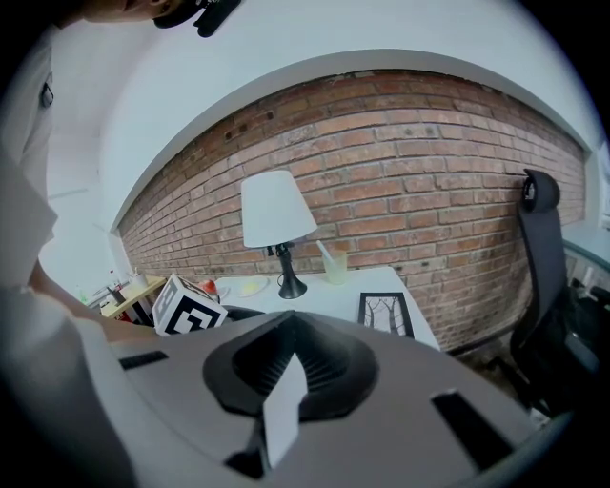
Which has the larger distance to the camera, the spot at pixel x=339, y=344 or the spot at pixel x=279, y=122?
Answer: spot at pixel x=279, y=122
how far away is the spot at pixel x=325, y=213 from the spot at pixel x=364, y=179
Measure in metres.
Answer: 0.167
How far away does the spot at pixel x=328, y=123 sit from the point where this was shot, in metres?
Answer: 0.378
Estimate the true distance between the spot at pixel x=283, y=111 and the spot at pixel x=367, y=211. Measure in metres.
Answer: 0.447
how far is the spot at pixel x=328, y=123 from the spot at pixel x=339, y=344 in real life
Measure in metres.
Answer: 0.541
